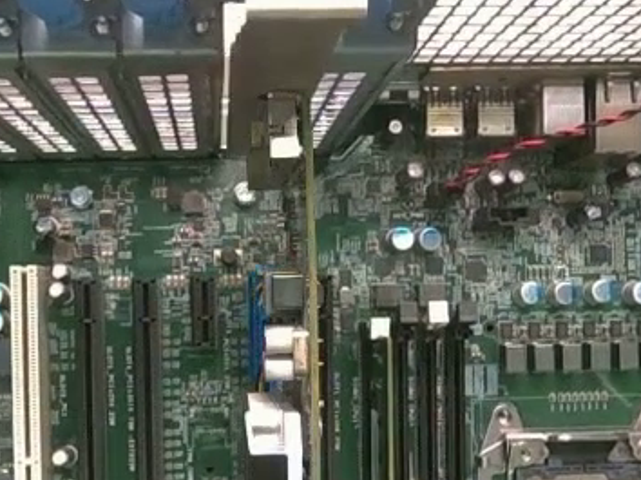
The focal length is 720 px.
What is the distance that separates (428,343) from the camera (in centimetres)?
25.5

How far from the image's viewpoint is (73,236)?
246 mm

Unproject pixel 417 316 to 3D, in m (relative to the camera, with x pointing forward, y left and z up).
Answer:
(0.241, -0.032, -0.026)

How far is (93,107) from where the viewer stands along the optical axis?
0.612 ft

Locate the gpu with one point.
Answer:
(290, 459)

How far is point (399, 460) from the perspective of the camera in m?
0.253

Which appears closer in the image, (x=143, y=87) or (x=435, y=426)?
(x=143, y=87)

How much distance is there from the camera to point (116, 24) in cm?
14.6

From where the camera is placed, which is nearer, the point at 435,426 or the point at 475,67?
the point at 475,67

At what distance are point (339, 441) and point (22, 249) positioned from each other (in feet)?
0.432

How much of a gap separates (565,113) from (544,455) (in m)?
0.120

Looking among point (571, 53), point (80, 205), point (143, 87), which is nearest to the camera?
point (143, 87)

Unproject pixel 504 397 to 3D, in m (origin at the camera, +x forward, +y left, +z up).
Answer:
(0.263, -0.066, -0.057)

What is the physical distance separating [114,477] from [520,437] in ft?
0.478

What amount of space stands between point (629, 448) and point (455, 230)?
102mm

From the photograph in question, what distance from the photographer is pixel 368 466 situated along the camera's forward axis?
0.252m

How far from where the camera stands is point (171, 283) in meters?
0.250

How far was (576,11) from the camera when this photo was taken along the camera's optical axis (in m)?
0.192
